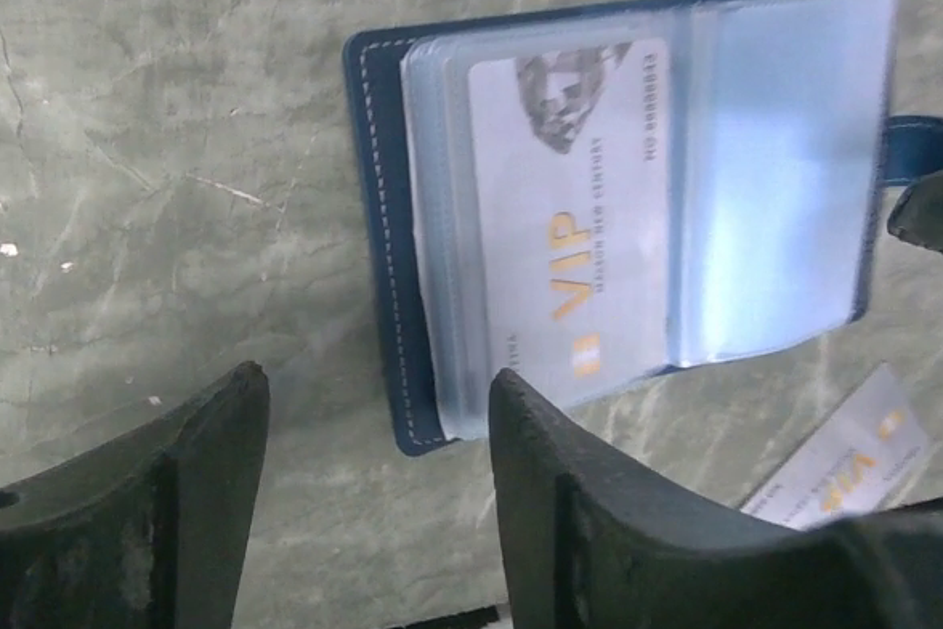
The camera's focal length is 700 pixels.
the pale VIP credit card seen at (570, 106) tip-to-tip length	88 mm
the pale VIP credit card seen at (570, 106) depth estimate	156 mm
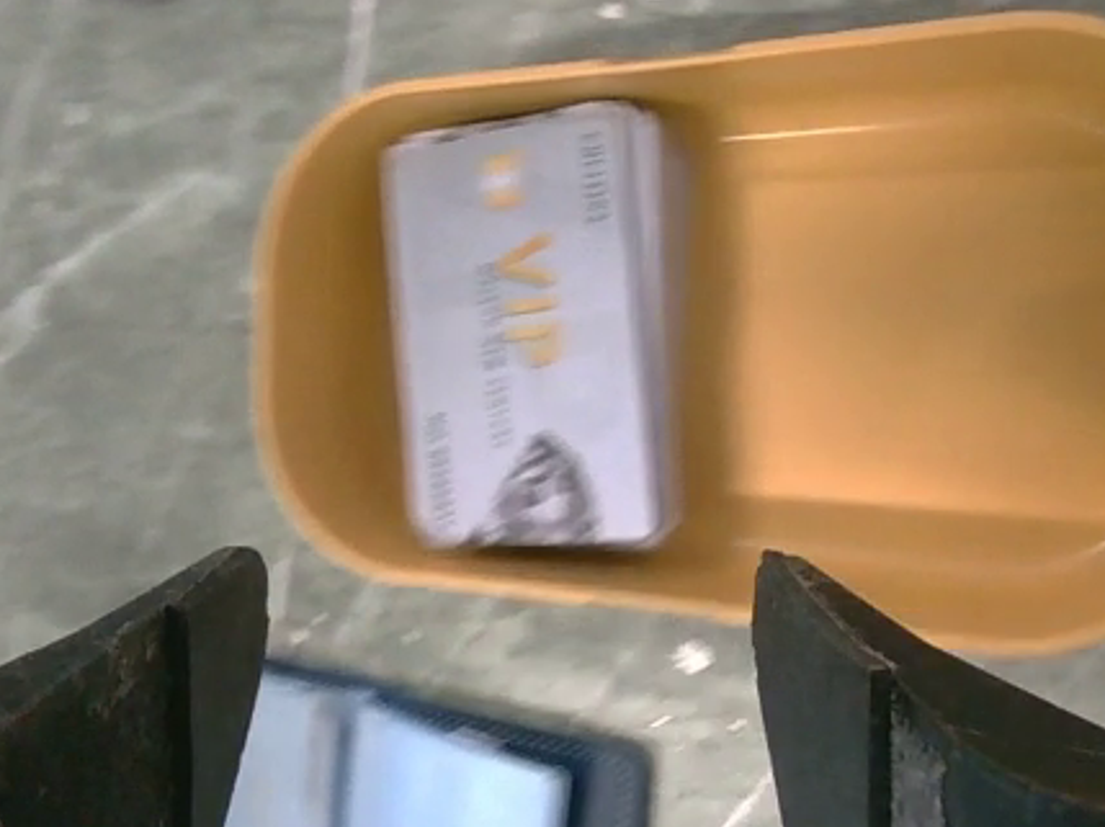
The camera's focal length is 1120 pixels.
the orange tray seen at (982, 294) depth estimate	216 mm
